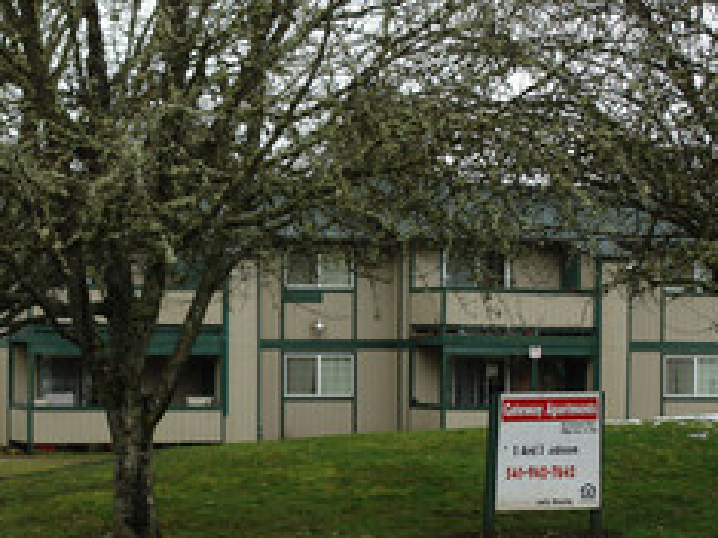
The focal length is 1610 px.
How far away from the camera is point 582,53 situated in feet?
52.4

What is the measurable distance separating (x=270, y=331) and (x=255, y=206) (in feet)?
79.1

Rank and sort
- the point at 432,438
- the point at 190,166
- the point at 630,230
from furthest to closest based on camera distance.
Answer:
1. the point at 432,438
2. the point at 630,230
3. the point at 190,166

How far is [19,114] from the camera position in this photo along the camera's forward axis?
555 inches

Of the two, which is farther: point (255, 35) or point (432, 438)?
point (432, 438)

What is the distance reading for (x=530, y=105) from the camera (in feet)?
47.0

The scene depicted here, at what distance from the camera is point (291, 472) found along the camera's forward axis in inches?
798

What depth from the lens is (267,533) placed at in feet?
54.9

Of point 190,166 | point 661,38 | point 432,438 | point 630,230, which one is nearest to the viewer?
point 190,166

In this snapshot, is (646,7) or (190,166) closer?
(190,166)

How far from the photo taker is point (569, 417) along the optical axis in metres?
16.7

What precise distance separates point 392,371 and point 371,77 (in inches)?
1003

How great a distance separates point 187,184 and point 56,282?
12.0 feet

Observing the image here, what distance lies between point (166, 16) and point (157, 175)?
152cm

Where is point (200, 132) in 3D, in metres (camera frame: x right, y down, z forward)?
(-1.33, -1.14, 13.47)

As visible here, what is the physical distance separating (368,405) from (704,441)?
58.1ft

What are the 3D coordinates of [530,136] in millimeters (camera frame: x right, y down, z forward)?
(1422, -1115, 13750)

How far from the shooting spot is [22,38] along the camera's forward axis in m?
13.5

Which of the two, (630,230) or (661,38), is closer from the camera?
(661,38)

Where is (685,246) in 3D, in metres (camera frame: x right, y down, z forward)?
(3.06, -0.21, 15.59)

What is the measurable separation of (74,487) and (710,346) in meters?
24.6

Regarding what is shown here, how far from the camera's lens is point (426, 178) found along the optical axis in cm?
1360

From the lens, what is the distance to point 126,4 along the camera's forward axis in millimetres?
15285
